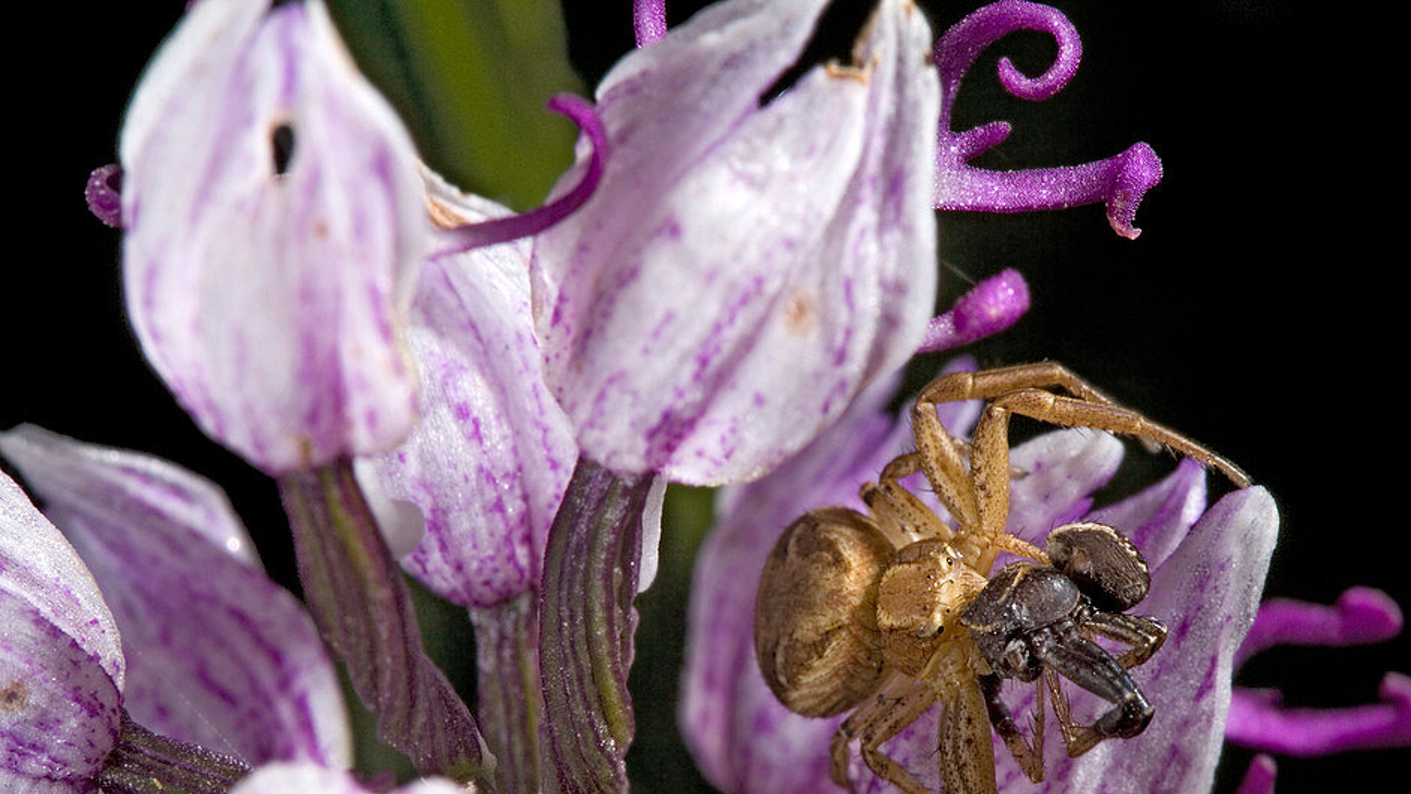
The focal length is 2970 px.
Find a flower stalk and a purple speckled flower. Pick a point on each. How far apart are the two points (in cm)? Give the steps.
Flower stalk: at (375, 623), depth ≈ 7.8 cm
Purple speckled flower: at (477, 424), depth ≈ 8.4 cm
Offset in the image plane ≈ 0.6 cm
Depth offset = 8.4 − 7.8 = 0.6 cm
Total distance = √(offset in the image plane² + depth offset²) = √(0.6² + 0.6²) = 0.8 cm
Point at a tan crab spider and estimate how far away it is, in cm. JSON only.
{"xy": [968, 620], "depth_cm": 8.3}
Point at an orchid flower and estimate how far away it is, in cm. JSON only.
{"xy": [1070, 788], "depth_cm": 8.3}
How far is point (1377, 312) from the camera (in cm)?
10.0
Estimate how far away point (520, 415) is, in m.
0.084
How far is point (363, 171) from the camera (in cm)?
6.9
